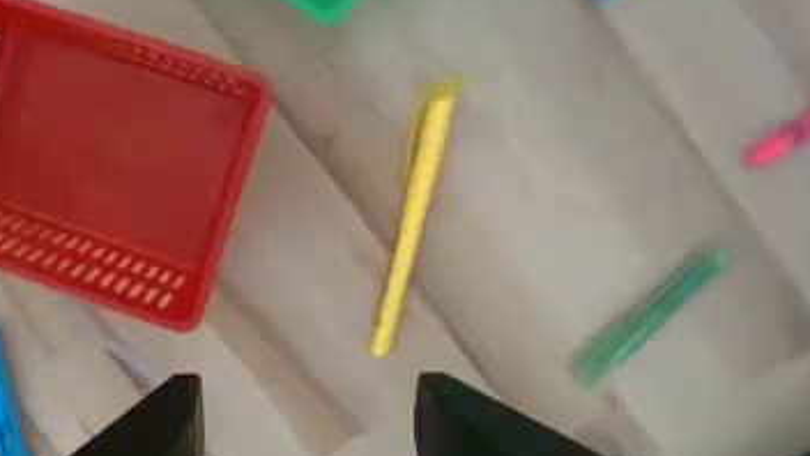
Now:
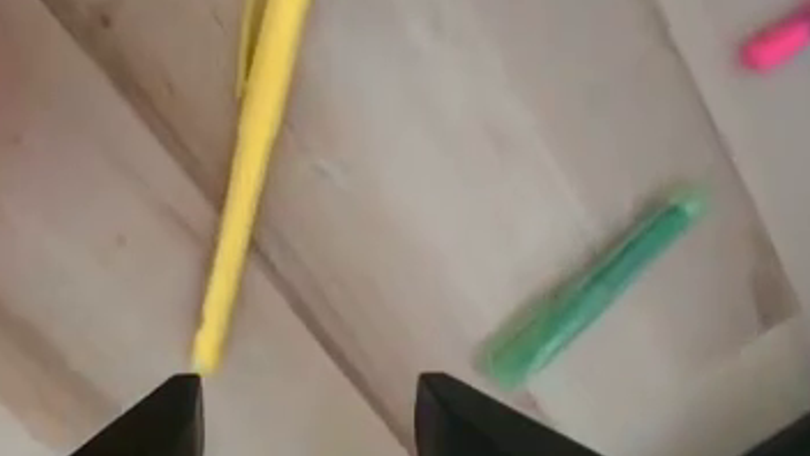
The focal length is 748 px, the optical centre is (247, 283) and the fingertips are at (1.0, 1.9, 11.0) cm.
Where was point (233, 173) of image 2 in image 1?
[401, 232]
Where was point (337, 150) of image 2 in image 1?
[467, 219]
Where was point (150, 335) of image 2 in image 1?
[345, 332]
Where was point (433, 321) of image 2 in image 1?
[536, 331]
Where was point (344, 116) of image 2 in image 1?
[471, 197]
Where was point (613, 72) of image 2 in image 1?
[653, 168]
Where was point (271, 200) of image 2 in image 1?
[425, 250]
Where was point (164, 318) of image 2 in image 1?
[355, 322]
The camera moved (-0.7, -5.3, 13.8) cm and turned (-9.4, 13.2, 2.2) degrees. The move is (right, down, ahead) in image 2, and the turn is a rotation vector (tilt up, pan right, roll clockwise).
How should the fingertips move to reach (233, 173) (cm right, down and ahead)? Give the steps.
In image 1: (401, 232)
Lens distortion: small
Without the rotation = (401, 232) rotated by (9.4, -13.2, -2.2) degrees = (223, 105)
Disparity in y = 105 - 173 = -68 px
Pixels from centre = 105 - 283 = -178 px
Depth = (focal length * move down - pixels from centre * move ahead) / disparity = (748 * (-5.3) - (-178) * 13.8) / (-68) = (-3964.4 - (-2456.4)) / (-68) = -1508 / (-68) = 22.2 cm
Right of the camera = (x - centre x) * depth / focal length = (233 - 247) * 22.2 / 748 = -0.4 cm
Down from the camera = (y - centre y) * depth / focal length = (173 - 283) * 22.2 / 748 = -3.3 cm
From the fingertips = (right, down, depth) - fingertips = (-0.4, -3.3, 22.2) - (1.0, 1.9, 11.0) = (-1.4, -5.2, 11.2) cm
Between the fingers? no
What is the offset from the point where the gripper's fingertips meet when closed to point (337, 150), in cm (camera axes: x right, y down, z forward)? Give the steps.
In image 1: (467, 219)
Lens distortion: small
Without the rotation = (467, 219) rotated by (9.4, -13.2, -2.2) degrees = (287, 92)
Disparity in y = 92 - 150 = -58 px
Pixels from centre = 92 - 283 = -191 px
Depth = (focal length * move down - pixels from centre * move ahead) / disparity = (748 * (-5.3) - (-191) * 13.8) / (-58) = (-3964.4 - (-2635.8)) / (-58) = -1328.6 / (-58) = 22.9 cm
Right of the camera = (x - centre x) * depth / focal length = (337 - 247) * 22.9 / 748 = 2.8 cm
Down from the camera = (y - centre y) * depth / focal length = (150 - 283) * 22.9 / 748 = -4.1 cm
From the fingertips = (right, down, depth) - fingertips = (2.8, -4.1, 22.9) - (1.0, 1.9, 11.0) = (1.8, -6.0, 11.9) cm
Between the fingers? no
